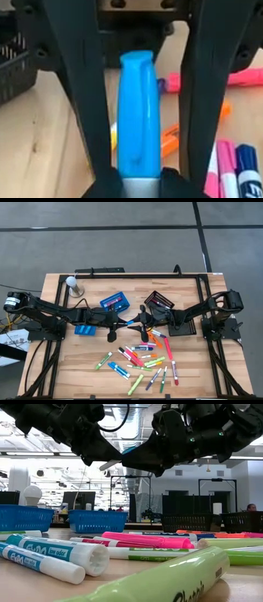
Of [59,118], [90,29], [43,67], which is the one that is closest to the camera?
[90,29]

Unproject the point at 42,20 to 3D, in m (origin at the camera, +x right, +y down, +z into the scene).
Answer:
(-0.032, -0.028, 0.135)

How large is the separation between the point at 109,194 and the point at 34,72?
0.899 feet

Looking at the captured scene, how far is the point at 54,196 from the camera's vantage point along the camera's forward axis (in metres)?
0.277

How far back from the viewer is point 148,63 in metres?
0.108

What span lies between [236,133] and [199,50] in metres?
0.226

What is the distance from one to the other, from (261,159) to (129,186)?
246mm

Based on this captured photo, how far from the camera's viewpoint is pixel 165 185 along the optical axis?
9.4 cm

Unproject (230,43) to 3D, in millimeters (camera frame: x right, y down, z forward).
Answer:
(32, -18, 126)

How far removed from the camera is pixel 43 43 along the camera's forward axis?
14.7 cm

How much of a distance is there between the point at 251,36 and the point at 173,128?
6.93 inches

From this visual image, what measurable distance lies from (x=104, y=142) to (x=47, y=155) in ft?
0.664

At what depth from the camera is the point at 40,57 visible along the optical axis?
0.510 ft

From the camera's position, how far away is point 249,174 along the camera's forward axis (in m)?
0.283

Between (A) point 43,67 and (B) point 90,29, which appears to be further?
(A) point 43,67

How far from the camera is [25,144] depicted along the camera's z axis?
311mm

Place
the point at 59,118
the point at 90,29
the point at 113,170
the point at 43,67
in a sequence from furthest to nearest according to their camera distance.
the point at 59,118
the point at 43,67
the point at 90,29
the point at 113,170

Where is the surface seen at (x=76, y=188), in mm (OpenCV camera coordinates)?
(-43, 69, 283)

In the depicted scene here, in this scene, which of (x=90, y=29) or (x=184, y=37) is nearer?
(x=90, y=29)

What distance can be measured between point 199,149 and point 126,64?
3.5cm

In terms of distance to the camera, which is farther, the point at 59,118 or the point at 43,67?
the point at 59,118

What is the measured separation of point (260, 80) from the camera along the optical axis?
37.5cm

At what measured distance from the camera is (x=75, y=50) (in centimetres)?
12.2
